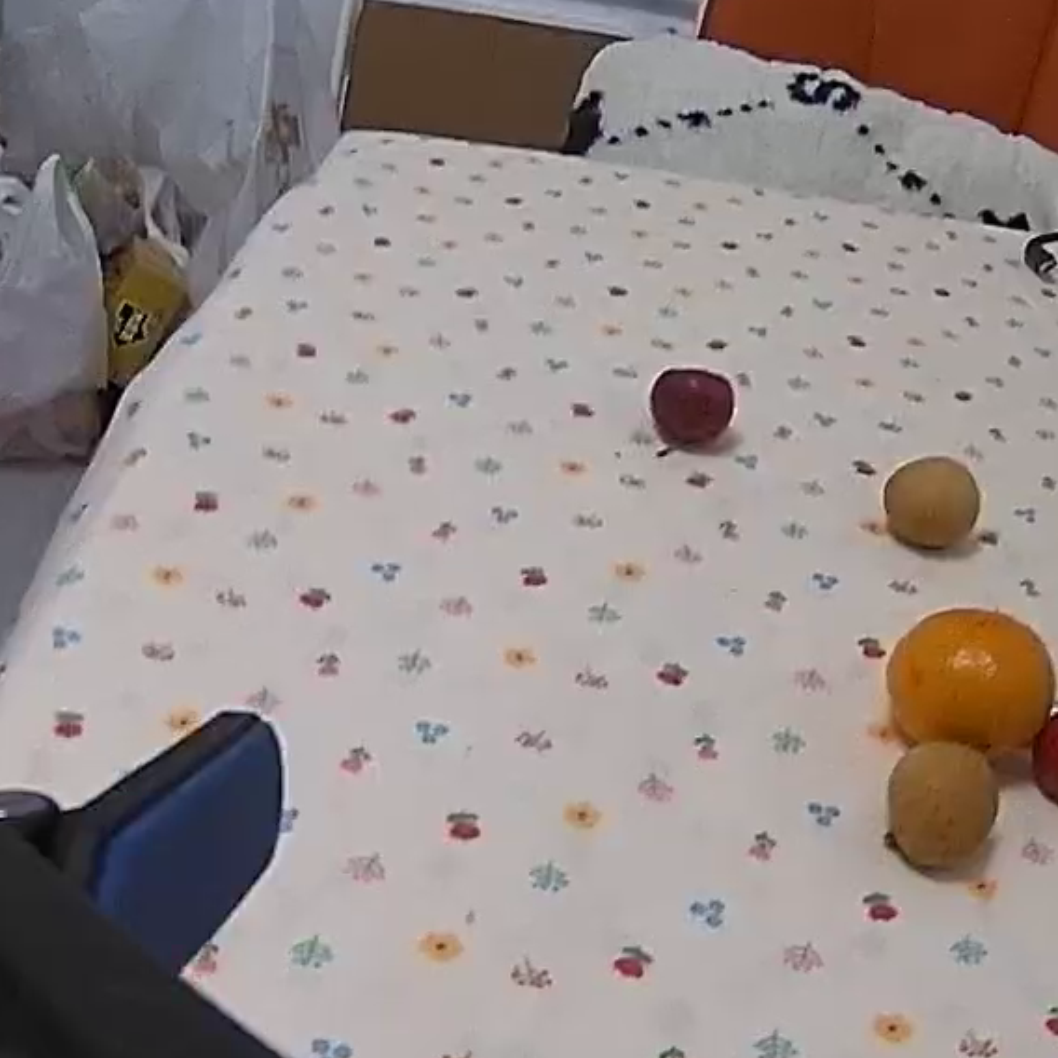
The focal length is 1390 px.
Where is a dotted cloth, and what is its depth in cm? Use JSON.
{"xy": [569, 673], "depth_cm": 32.0}
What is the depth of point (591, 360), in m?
0.452
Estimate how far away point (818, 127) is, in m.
0.896
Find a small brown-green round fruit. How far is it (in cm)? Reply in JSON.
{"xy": [941, 800], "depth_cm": 28.1}
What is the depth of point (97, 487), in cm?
34.3
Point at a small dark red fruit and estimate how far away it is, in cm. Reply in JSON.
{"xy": [691, 405], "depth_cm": 40.9}
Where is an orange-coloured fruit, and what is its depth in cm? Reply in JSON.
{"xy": [971, 673], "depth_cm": 30.4}
